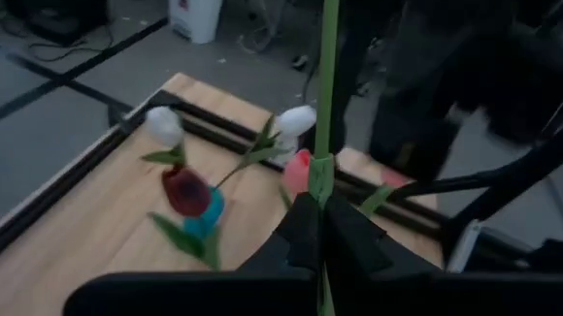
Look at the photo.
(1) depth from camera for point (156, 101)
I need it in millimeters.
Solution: The depth is 718 mm.
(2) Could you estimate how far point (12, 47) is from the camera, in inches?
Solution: I'd estimate 74.9 in.
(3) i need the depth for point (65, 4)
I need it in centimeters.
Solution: That's 195.7 cm.
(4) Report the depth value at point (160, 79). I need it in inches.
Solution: The depth is 83.1 in.
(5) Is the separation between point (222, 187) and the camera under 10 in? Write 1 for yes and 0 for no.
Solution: 0
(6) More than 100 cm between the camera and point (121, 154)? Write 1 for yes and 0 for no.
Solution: 0
